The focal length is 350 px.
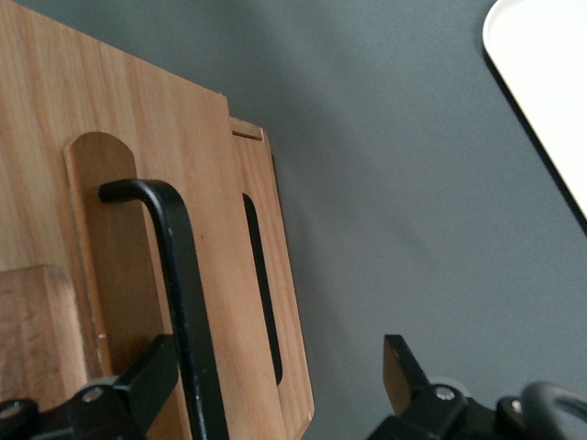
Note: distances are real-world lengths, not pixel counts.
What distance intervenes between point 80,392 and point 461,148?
1.110 feet

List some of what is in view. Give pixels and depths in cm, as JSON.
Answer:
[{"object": "top drawer", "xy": [106, 211], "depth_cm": 14.2}, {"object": "black handle", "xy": [179, 275], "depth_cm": 13.0}]

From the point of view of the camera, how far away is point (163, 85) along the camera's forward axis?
0.20m

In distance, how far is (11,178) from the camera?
123 millimetres

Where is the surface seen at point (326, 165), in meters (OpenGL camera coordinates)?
(0.031, 0.060, -0.384)

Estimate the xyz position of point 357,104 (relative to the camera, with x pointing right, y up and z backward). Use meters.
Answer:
(0.061, 0.120, -0.365)

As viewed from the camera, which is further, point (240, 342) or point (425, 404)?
point (240, 342)

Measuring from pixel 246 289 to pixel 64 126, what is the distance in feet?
0.46

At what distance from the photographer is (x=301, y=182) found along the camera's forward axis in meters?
0.40

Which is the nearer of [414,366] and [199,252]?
[414,366]

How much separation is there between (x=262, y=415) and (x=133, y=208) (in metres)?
0.16

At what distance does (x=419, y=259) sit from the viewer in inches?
14.01

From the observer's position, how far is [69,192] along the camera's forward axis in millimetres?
138

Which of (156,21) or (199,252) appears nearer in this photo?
(199,252)

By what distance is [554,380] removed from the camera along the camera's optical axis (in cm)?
32.0

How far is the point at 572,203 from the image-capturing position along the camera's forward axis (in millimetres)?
302

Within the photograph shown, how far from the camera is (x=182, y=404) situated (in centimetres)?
14.9

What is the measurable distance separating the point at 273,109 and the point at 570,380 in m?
0.39
